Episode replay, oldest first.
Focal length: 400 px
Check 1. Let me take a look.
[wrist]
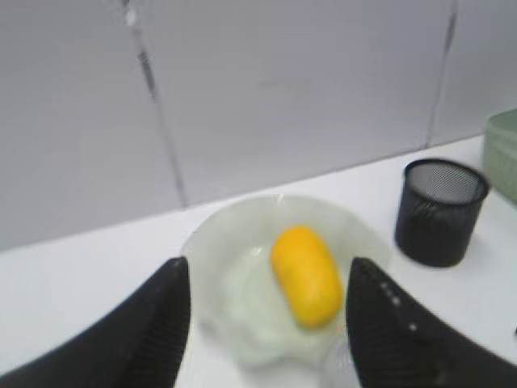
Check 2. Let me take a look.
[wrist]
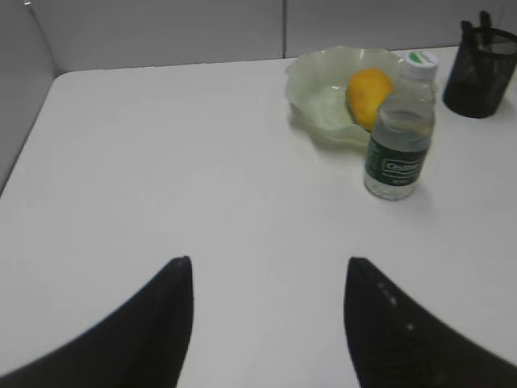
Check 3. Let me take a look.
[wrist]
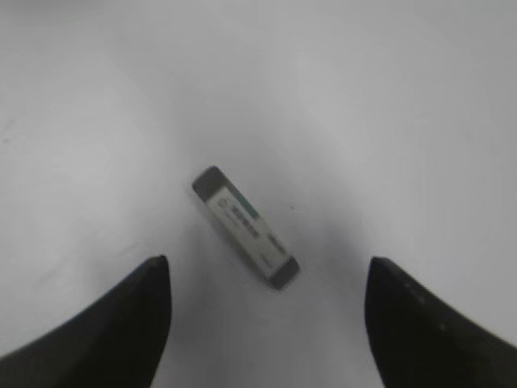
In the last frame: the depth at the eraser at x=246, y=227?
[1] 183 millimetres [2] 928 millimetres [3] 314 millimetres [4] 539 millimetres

[1] 183 millimetres

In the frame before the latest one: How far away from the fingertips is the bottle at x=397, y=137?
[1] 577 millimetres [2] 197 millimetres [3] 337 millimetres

[3] 337 millimetres

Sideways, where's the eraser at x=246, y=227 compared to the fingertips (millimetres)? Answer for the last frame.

9 millimetres to the left

